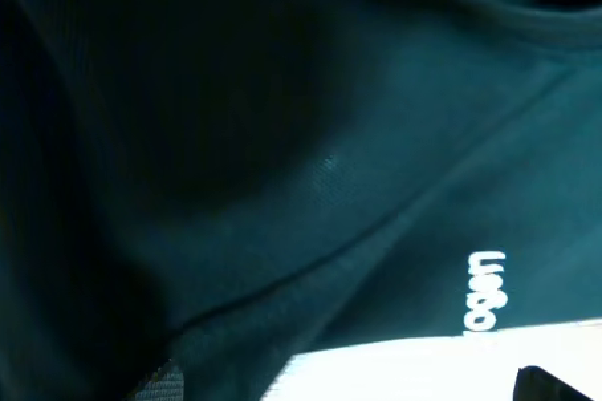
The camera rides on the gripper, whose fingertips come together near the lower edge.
How much should the end effector move right or left, up or down, and forward or back to get to the shirt near (256,162)? Give it in meters.
=> 0.025 m to the left / 0.036 m up / 0.046 m forward.
